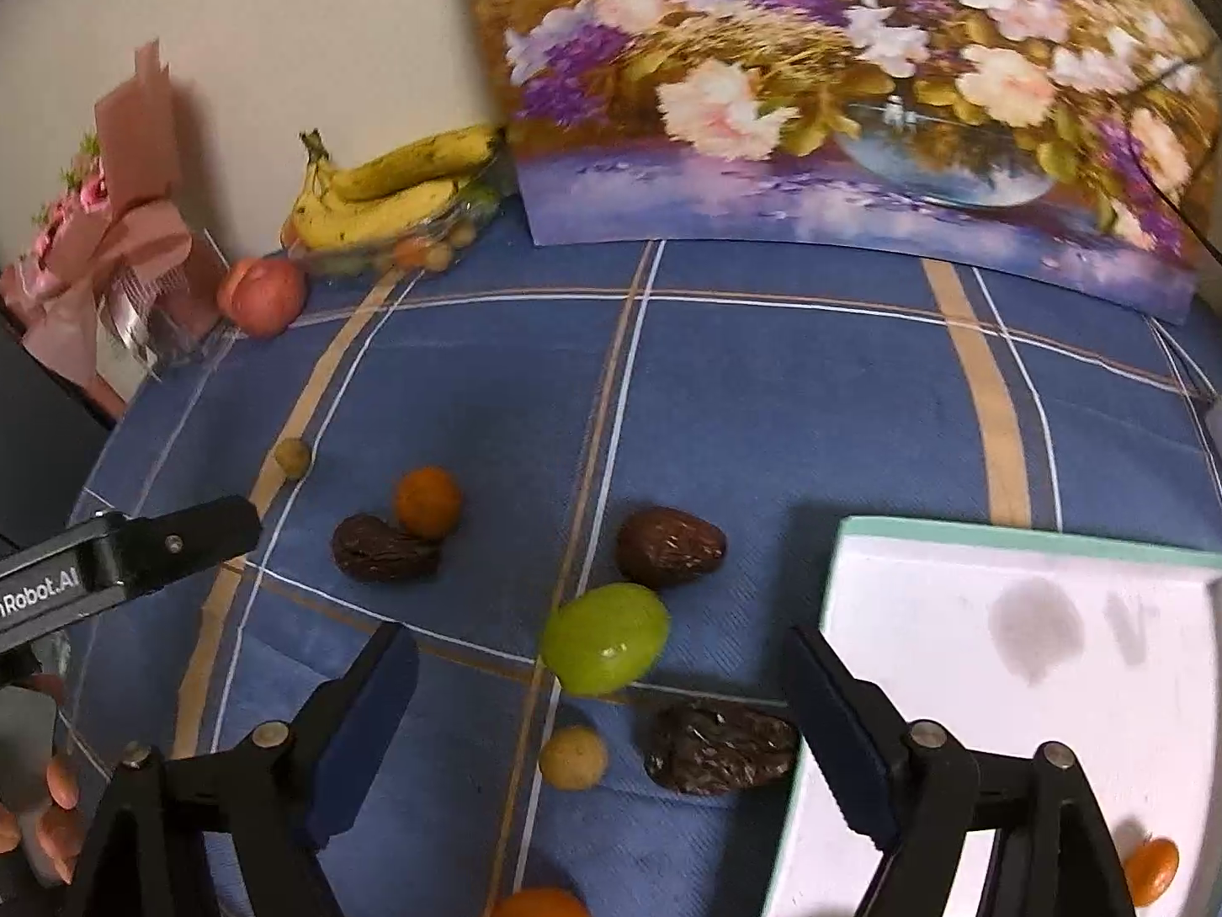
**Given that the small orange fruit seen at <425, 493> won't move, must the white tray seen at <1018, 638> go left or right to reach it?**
left

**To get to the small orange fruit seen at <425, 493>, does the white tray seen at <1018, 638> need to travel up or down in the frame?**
up

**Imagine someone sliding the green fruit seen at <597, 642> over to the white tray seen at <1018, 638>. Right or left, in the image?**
right

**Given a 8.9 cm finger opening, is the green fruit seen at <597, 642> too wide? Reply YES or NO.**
NO

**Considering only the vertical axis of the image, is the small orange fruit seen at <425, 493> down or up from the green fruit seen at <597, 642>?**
up

